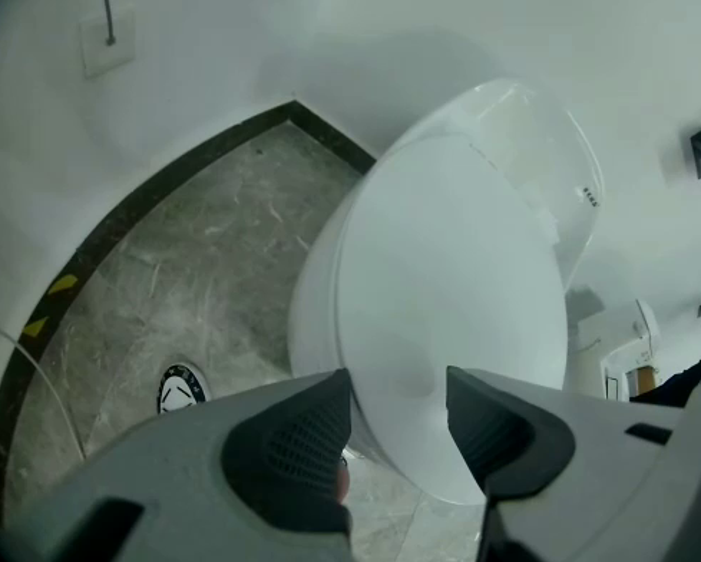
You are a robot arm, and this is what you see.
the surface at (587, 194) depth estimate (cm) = 24.1
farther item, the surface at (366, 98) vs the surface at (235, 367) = surface at (366, 98)
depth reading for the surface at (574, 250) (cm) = 28.5
